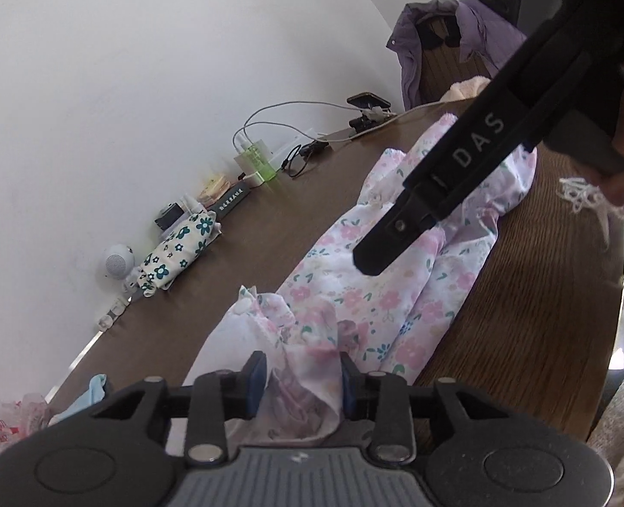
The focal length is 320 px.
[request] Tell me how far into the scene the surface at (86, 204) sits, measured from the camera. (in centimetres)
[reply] 60.5 centimetres
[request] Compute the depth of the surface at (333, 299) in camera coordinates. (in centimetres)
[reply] 21.4 centimetres
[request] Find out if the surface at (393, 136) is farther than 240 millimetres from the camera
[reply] yes
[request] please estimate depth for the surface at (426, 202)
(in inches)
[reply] 4.5 inches
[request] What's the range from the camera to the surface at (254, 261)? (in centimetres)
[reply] 39.1 centimetres
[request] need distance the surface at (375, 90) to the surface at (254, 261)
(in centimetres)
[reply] 94.1 centimetres
